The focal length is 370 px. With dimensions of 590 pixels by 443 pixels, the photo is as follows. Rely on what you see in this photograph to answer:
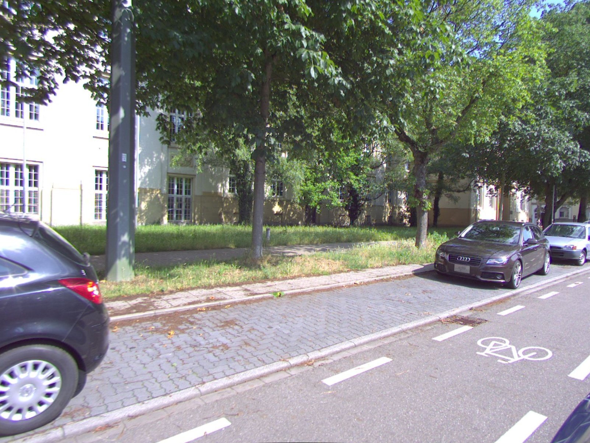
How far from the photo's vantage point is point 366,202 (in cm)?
3938

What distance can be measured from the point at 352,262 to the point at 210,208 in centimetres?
1820

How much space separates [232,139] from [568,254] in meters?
11.6

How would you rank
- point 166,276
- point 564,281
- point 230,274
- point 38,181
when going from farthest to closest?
1. point 38,181
2. point 564,281
3. point 230,274
4. point 166,276

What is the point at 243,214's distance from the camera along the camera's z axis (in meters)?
25.0

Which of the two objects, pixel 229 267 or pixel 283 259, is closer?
pixel 229 267

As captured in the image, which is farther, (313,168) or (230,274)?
(313,168)

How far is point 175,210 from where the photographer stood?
28.6m

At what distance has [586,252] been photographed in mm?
12143

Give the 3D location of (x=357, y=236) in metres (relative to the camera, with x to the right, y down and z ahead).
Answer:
(2.84, 0.67, 16.57)

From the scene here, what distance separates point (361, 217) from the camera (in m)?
38.7

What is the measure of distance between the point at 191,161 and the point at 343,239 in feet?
46.3

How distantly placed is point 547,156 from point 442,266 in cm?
1031

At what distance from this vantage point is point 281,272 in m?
8.01

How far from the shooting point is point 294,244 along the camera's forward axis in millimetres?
13971

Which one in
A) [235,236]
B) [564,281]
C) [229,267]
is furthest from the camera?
[235,236]

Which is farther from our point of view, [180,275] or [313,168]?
[313,168]

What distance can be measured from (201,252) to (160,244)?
4.52 ft

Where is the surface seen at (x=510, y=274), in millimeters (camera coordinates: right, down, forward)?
(4577, 1072, 7697)

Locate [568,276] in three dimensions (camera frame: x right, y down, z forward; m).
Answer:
(7.43, 1.43, 9.83)

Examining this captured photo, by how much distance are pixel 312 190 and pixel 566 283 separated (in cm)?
1739

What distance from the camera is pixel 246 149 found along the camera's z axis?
2120 centimetres

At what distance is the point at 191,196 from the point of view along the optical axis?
84.6 ft
